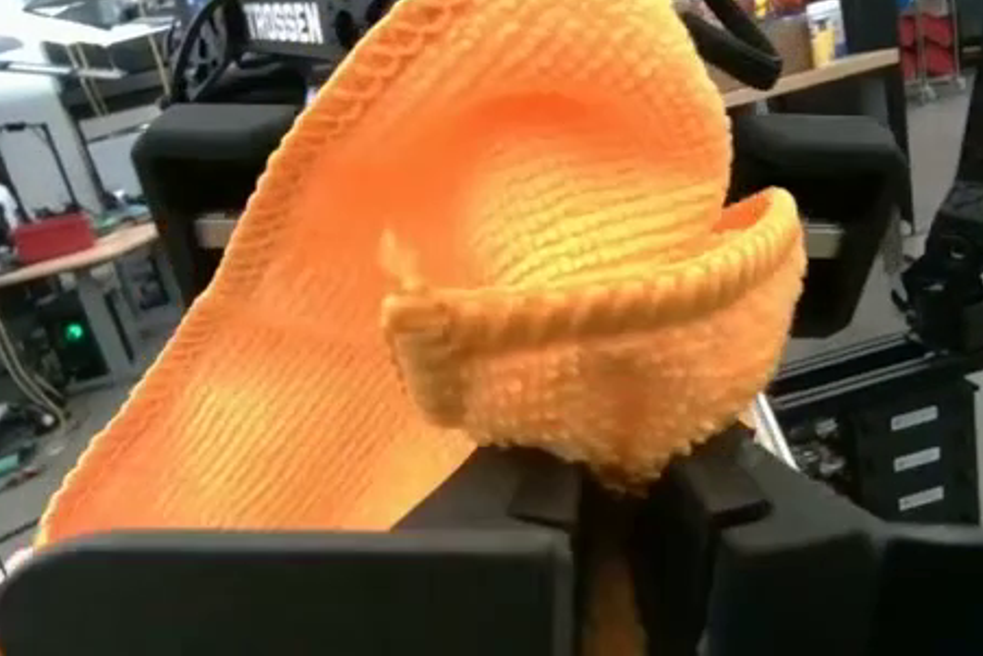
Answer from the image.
Q1. Compute the distance from the fingertips to the orange towel at pixel (574, 443). Round it.
A1. 4 centimeters

